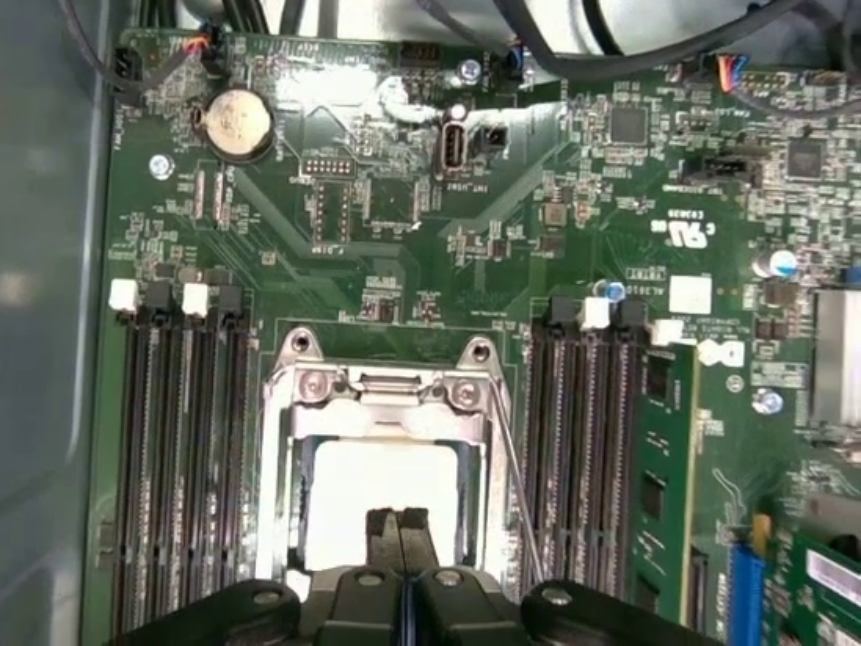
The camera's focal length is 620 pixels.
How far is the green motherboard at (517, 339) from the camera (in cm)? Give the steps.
Real size ≈ 22.6 cm
Endpoints: (101, 339), (813, 339)
Apparent size = 813 − 101 = 712 px
Distance = focal length × real size / apparent size = 620 × 22.6 / 712 = 19.7 cm
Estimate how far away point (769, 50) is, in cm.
21.1
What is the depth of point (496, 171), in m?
0.20
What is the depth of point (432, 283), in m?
0.20
